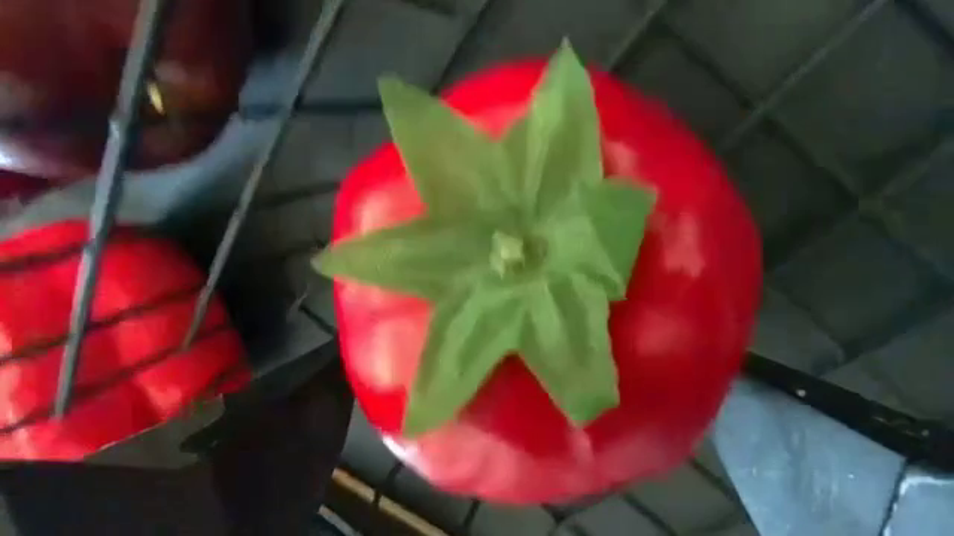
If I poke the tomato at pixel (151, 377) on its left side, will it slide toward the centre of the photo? Yes
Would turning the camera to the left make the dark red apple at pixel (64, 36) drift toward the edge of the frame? No
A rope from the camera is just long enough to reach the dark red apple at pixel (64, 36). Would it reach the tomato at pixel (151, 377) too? No
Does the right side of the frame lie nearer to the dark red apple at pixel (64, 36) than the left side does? No
